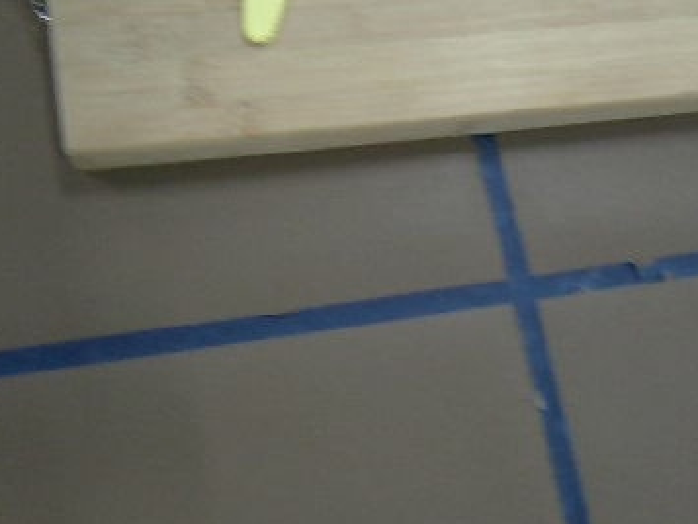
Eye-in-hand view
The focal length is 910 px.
true distance the spot at pixel (45, 438) to the spot at pixel (587, 216) (centimetres): 22.9
distance between the spot at pixel (247, 18) and the spot at pixel (124, 352) (centimetres): 14.0
the spot at pixel (261, 184) distance from lens (centimetres): 36.8
depth at the spot at pixel (587, 216) (centimetres): 37.5
measured depth of the spot at pixel (124, 352) (centimetres): 34.5
real distance the spot at pixel (329, 208) to the spot at pixel (452, 98) (centimetres): 6.6
